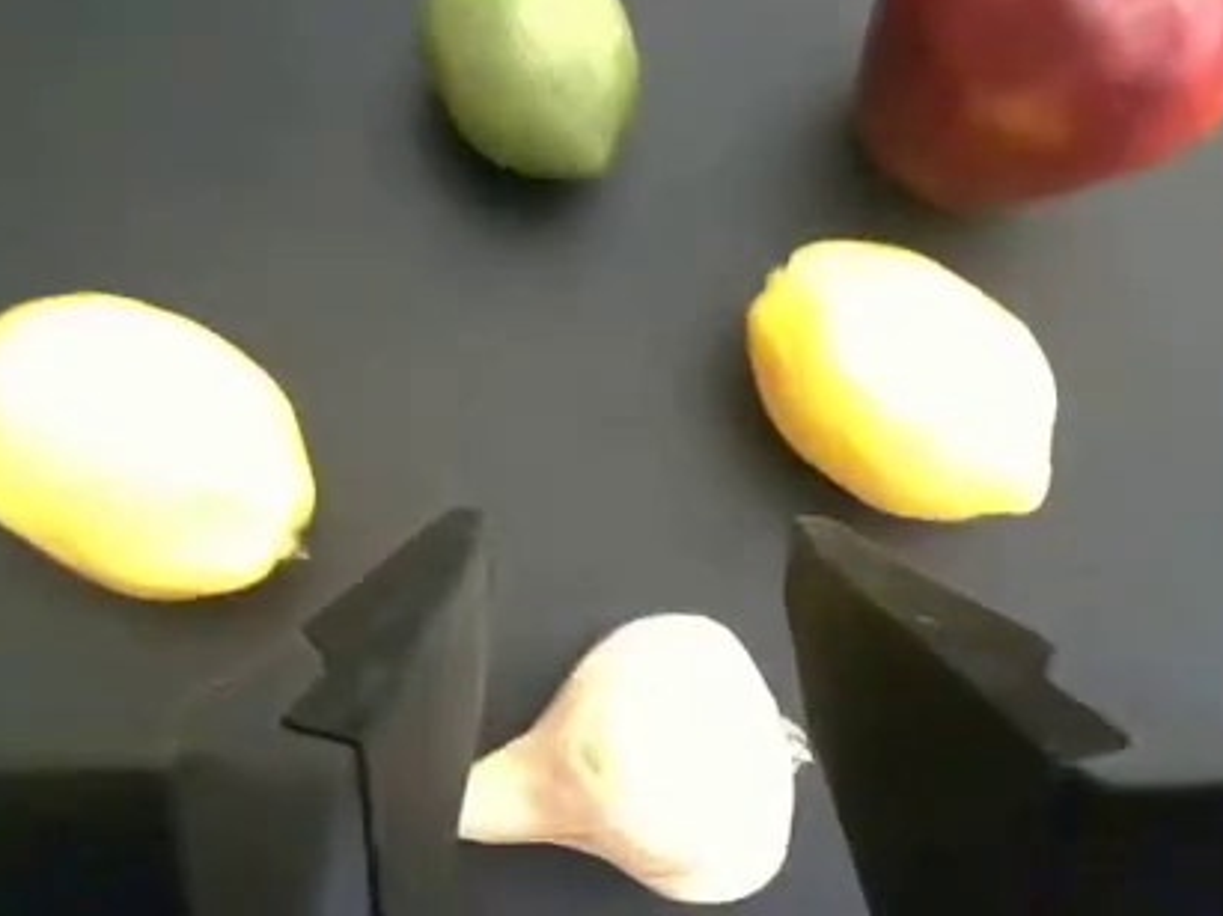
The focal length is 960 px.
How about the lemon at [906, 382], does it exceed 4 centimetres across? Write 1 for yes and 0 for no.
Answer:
1
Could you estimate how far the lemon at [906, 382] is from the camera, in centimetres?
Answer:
That's 18.5 centimetres.
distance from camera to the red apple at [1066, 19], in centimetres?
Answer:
Roughly 18.2 centimetres.
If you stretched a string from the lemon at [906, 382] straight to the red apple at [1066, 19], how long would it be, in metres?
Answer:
Roughly 0.075 metres.
